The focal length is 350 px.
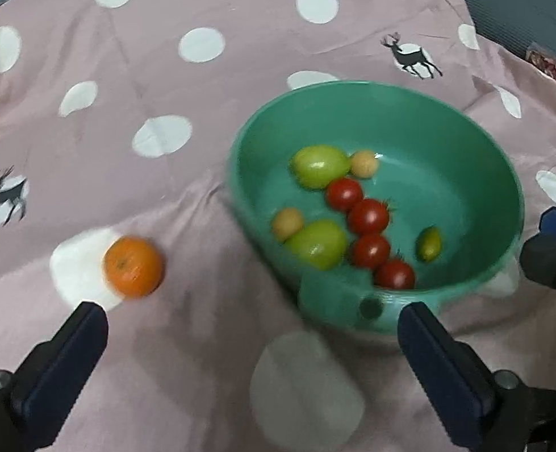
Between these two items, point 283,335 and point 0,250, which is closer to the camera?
point 283,335

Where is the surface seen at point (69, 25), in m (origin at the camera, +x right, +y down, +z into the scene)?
(-0.312, -0.299, 0.392)

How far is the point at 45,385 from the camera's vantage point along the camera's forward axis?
0.064 metres

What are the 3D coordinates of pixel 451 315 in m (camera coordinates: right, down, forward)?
(0.126, 0.066, 0.226)

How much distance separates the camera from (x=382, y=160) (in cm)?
31.9

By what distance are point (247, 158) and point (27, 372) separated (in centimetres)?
20.2

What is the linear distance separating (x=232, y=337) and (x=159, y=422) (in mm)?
74

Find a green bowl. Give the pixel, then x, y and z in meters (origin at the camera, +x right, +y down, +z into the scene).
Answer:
(472, 135), at (0.163, -0.072, 0.251)

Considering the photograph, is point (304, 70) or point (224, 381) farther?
point (304, 70)

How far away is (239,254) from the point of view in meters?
0.232

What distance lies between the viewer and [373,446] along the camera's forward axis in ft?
0.493

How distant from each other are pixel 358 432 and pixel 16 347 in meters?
0.248

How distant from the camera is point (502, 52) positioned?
0.496m

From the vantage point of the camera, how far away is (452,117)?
0.858 feet

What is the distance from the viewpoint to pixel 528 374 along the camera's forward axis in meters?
0.188

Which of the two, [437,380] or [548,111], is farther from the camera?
[548,111]

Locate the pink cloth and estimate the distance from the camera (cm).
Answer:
(154,61), 44.5 cm

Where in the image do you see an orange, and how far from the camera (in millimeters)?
[134,264], 223 millimeters

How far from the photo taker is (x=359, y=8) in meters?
0.483

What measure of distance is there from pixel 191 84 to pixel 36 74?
0.842 ft
